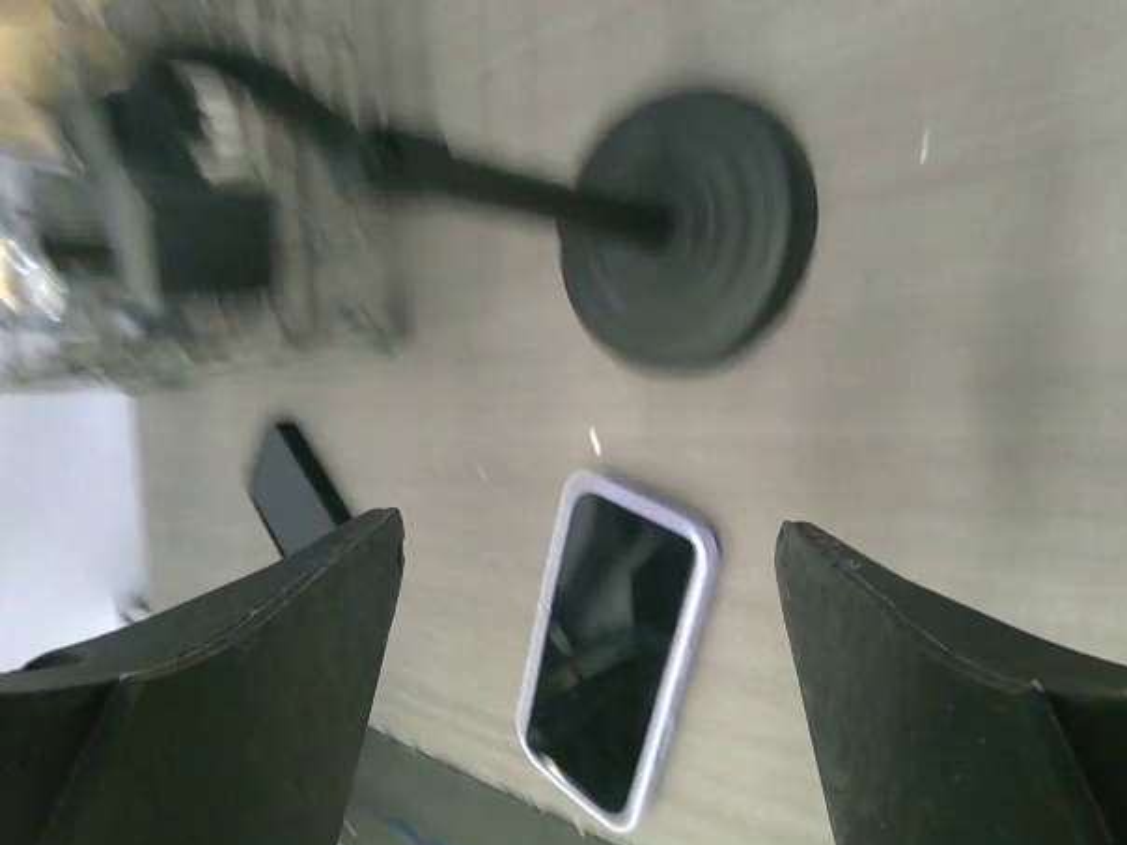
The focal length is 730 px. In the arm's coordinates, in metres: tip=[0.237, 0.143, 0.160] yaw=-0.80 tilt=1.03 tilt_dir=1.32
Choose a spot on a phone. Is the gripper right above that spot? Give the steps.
Phone: at (631, 560)
Going straight down, the gripper lands at: (860, 482)
Gap right in the picture ≈ -0.093 m
Gap up in the picture ≈ -0.040 m
Picture right, in the arm's axes = (cos(yaw), sin(yaw)) = (cos(-0.80), sin(-0.80)) = (0.697, -0.717)
Picture up, in the arm's axes = (-sin(yaw), cos(yaw)) = (0.717, 0.697)
Move = gap right × picture right + gap up × picture up = -0.093 × (0.697, -0.717) + (-0.040) × (0.717, 0.697) = (-0.094, 0.039) m
Goal = tip + move = (0.237, 0.143) + (-0.094, 0.039) = (0.143, 0.182) m
Distance to move = √((-0.094)² + 0.039²) = 0.102 m
Lined up (within 0.02 m)? 0.102 ≥ 0.02, so no
